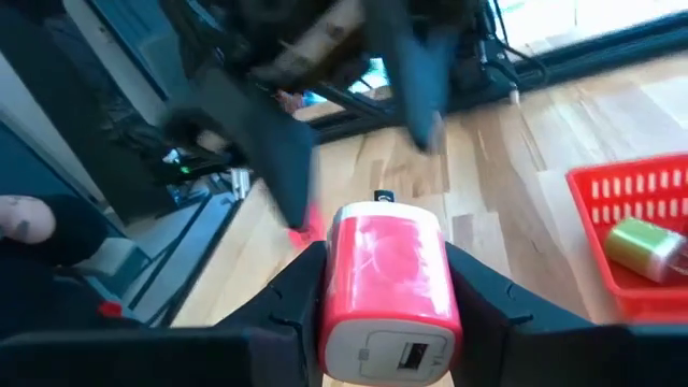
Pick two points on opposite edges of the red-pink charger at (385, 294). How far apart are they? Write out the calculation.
Real size ≈ 2.8 cm
Opposite edges: (324, 289), (455, 300)
Size in the image = √((455 - 324)² + (300 - 289)²) = 131 px
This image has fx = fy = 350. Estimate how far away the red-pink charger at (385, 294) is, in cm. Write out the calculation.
Depth = focal length × real size / size in the image = 350 × 2.8 / 131 = 7.5 cm
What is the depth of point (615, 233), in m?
0.243
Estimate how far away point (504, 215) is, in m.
0.334
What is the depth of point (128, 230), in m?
2.664
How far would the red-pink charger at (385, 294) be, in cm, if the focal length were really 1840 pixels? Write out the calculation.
Depth = focal length × real size / size in the image = 1840 × 2.8 / 131 = 39.3 cm
